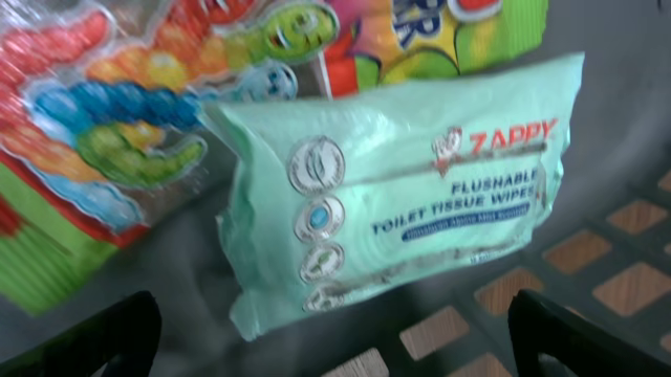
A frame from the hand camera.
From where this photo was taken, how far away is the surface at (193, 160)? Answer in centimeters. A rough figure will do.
8 centimeters
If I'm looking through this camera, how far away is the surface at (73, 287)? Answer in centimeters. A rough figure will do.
9 centimeters
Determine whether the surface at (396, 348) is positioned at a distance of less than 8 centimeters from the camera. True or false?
False
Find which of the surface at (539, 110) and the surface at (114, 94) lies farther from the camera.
The surface at (539, 110)
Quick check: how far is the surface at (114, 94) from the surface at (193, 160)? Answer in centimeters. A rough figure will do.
2 centimeters
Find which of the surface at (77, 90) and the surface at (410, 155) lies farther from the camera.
The surface at (410, 155)
